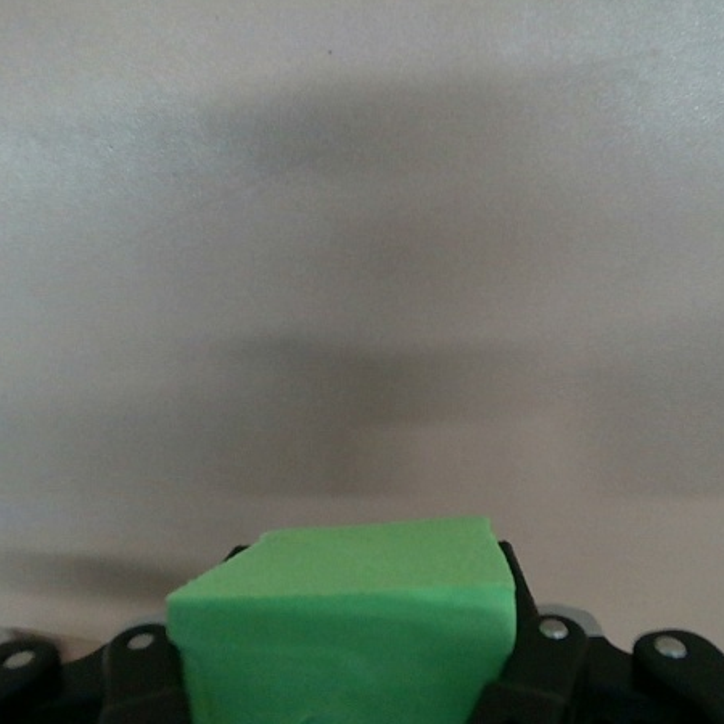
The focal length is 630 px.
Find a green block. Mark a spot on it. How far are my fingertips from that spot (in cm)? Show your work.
Where the fingertips would meet: at (371, 567), depth ≈ 16.4 cm
Green block: at (349, 623), depth ≈ 10.2 cm
Forward = object depth − fingertip depth = 10.2 − 16.4 = -6.2 cm
Right of the fingertips ≈ 0.1 cm
Down from the fingertips ≈ -1.3 cm
Straight-line distance = √(forward² + right² + down²) = √((-6.2)² + 0.1² + (-1.3)²) = 6.3 cm
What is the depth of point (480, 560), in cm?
12.0
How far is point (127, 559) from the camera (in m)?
0.340
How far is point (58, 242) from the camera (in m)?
0.280
